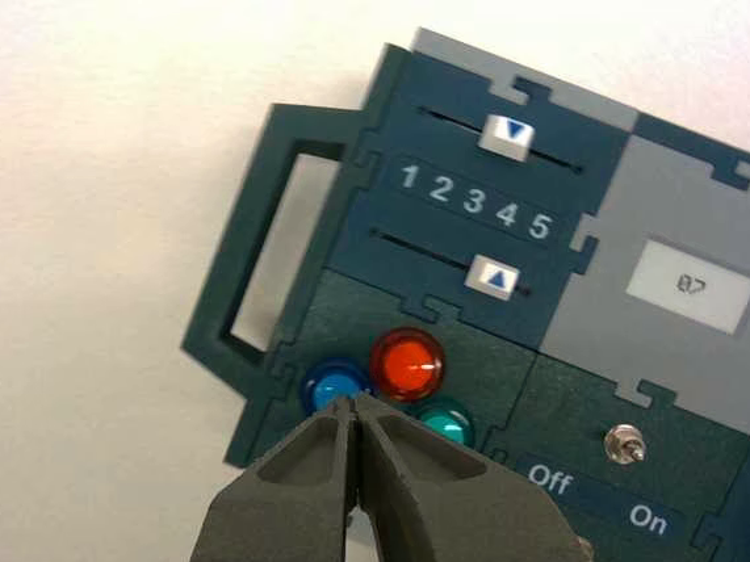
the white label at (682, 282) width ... 0.9 inches.
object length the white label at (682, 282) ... 1.8 inches.
